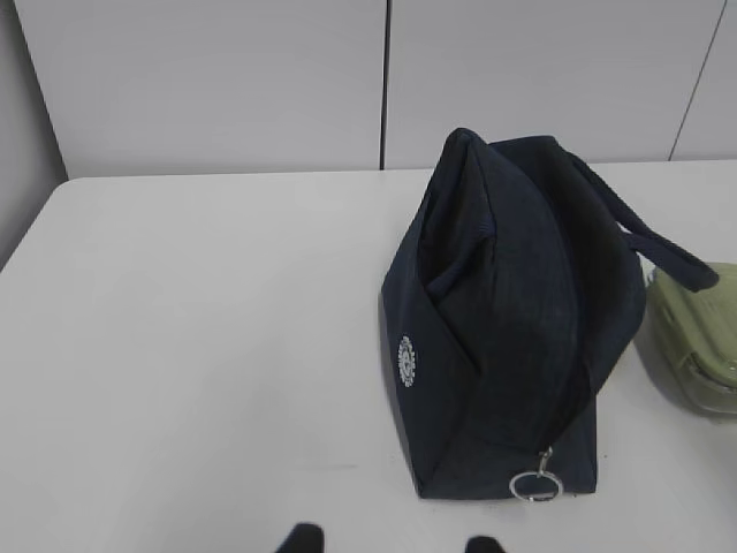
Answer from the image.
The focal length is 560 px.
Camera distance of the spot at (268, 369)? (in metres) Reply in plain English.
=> In camera coordinates, the spot at (268, 369) has a depth of 0.454 m.
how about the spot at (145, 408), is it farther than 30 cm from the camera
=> Yes.
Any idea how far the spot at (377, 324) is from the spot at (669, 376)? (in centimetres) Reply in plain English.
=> The distance from the spot at (377, 324) to the spot at (669, 376) is 23.9 cm.
